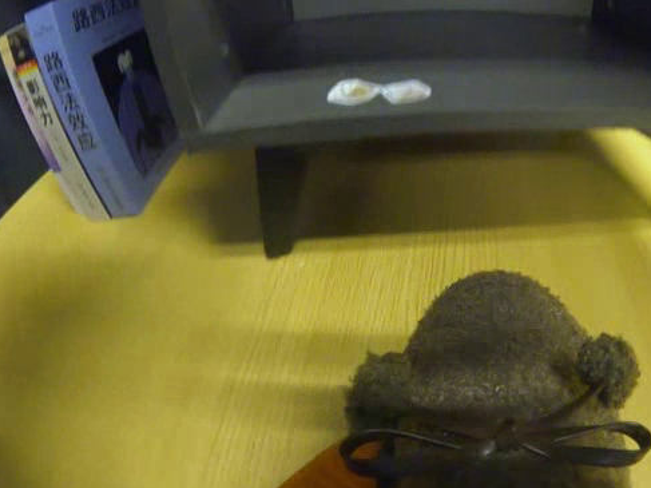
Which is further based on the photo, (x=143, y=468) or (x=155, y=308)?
(x=155, y=308)

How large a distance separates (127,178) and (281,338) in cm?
24.1

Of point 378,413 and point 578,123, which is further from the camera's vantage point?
point 578,123

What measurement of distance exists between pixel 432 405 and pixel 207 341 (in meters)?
0.206

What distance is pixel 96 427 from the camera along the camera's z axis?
0.788ft

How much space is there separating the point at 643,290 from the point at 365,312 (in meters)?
0.191

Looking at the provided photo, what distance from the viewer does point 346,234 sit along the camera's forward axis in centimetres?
32.9

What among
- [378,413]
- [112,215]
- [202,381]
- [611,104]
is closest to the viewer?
[378,413]

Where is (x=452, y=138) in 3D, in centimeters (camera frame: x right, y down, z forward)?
(12.0, -11.8, 40.1)

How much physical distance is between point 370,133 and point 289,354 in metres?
0.157

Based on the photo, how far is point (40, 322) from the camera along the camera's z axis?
1.050ft

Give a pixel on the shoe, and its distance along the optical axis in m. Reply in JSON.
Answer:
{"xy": [497, 372], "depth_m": 0.109}

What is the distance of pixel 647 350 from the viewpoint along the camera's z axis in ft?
0.674

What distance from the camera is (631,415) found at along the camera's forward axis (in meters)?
0.180

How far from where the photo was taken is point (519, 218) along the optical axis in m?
0.309

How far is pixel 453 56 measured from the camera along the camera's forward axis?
0.276 m

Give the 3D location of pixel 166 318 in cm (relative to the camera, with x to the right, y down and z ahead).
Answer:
(-11.8, 6.1, 30.1)

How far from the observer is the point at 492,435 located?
0.301ft
